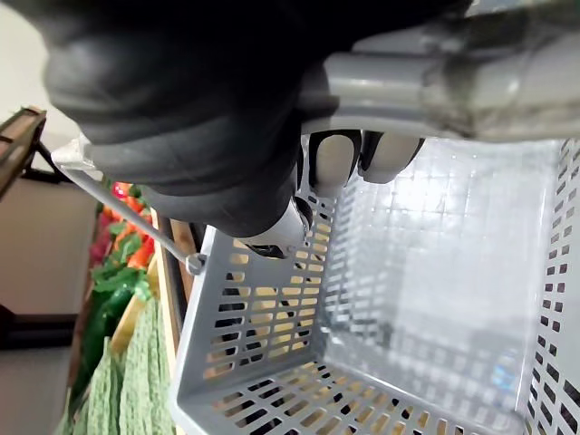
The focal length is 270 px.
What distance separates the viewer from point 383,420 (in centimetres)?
24.6

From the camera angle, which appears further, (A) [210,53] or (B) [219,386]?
(B) [219,386]

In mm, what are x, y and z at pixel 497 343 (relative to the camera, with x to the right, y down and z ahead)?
(199, 108, 251)

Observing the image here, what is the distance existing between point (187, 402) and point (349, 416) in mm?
144

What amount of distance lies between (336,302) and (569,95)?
12.82 inches

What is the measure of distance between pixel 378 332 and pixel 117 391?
446 mm

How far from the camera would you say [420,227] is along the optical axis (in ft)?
1.004

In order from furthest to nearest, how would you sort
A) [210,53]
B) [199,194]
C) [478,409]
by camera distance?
[478,409]
[199,194]
[210,53]

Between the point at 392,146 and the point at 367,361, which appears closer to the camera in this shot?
the point at 392,146

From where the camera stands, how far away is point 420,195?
31.0 centimetres

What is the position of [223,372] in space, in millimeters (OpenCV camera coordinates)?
(-57, 139, 262)

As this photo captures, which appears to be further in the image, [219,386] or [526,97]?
[219,386]

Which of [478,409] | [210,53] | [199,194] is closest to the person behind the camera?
[210,53]

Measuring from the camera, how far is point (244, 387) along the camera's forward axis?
10.52 inches

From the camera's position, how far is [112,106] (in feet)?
0.156

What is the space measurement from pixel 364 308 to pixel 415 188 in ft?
0.501

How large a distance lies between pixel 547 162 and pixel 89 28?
343 millimetres

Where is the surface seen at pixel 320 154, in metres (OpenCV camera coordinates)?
(0.011, -0.022, 0.082)

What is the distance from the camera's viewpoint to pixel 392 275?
1.031ft

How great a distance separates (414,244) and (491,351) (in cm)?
12.0

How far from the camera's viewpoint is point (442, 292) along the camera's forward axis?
28.4 centimetres

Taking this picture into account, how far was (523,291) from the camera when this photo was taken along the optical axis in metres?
0.247

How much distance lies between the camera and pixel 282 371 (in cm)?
30.6
